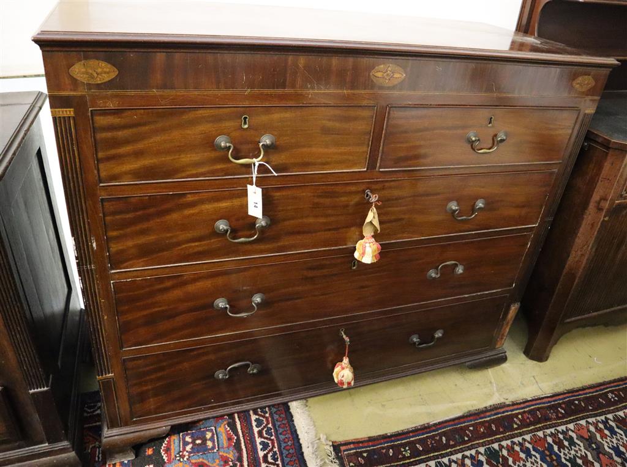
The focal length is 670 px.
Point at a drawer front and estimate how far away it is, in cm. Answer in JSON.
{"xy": [312, 217], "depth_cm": 160.4}
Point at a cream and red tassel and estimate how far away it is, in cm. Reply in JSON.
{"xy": [368, 230], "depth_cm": 164.1}
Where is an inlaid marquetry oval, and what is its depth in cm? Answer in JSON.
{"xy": [93, 71], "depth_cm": 129.3}
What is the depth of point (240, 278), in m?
1.64
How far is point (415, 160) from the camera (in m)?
1.61
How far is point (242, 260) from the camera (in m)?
1.61
